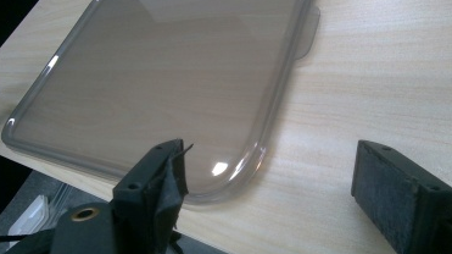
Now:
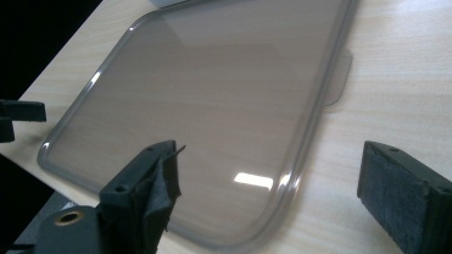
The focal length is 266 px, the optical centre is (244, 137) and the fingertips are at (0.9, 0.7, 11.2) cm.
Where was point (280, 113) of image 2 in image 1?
[252, 70]
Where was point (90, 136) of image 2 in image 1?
[60, 110]
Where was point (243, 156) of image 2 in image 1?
[216, 113]
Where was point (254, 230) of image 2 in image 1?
[229, 177]
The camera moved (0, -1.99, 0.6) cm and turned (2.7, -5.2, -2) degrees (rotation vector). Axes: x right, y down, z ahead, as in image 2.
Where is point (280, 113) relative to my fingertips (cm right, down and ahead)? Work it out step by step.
Same point in image 1: (252, 70)
Lens distortion: small
With the camera's turn undone = (252, 70) rotated by (-2.7, 5.2, 2) degrees = (278, 83)
Shift in y = 83 − 113 = -30 px
Pixels from centre = 83 − 137 = -54 px
Depth = (focal length × move down − pixels from centre × move ahead) / shift = (266 × (-1.99) − (-54) × 0.6) / (-30) = (-529.34 − (-32.4)) / (-30) = -496.94 / (-30) = 16.6 cm
Right of the camera = (x − centre x) × depth / focal length = (280 − 244) × 16.6 / 266 = 2.2 cm
Down from the camera = (y − centre y) × depth / focal length = (113 − 137) × 16.6 / 266 = -1.5 cm
Offset = (right, down, depth) − fingertips = (2.2, -1.5, 16.6) − (0.9, 0.7, 11.2) = (1.3, -2.2, 5.4) cm
Between the fingers? no
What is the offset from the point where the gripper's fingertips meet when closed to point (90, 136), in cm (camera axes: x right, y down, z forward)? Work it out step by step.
Same point in image 1: (60, 110)
Lens distortion: small
With the camera's turn undone = (60, 110) rotated by (-2.7, 5.2, 2) degrees = (95, 118)
Shift in y = 118 − 136 = -18 px
Pixels from centre = 118 − 137 = -19 px
Depth = (focal length × move down − pixels from centre × move ahead) / shift = (266 × (-1.99) − (-19) × 0.6) / (-18) = (-529.34 − (-11.4)) / (-18) = -517.94 / (-18) = 28.8 cm
Right of the camera ≈ -16.8 cm
Down from the camera ≈ -0.2 cm
Offset = (right, down, depth) − fingertips = (-16.8, -0.2, 28.8) − (0.9, 0.7, 11.2) = (-17.7, -0.9, 17.6) cm
Between the fingers? no
